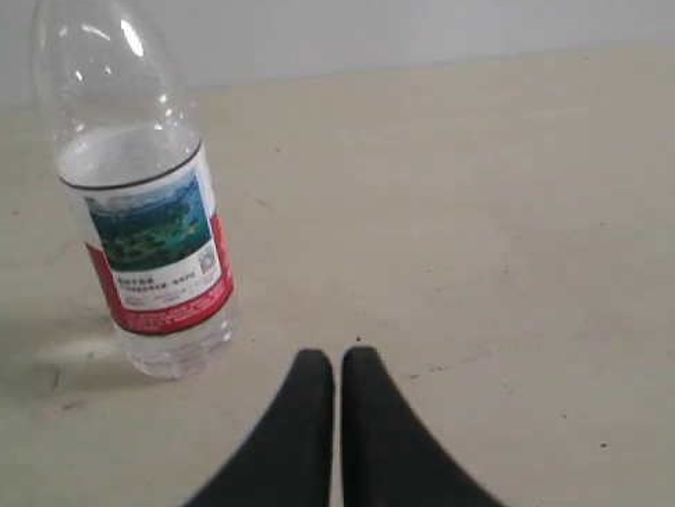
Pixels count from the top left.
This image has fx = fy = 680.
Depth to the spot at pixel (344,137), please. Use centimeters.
56.6
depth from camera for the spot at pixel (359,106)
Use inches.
24.1
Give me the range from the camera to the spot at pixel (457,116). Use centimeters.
57.8
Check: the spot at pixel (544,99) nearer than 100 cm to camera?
Yes.
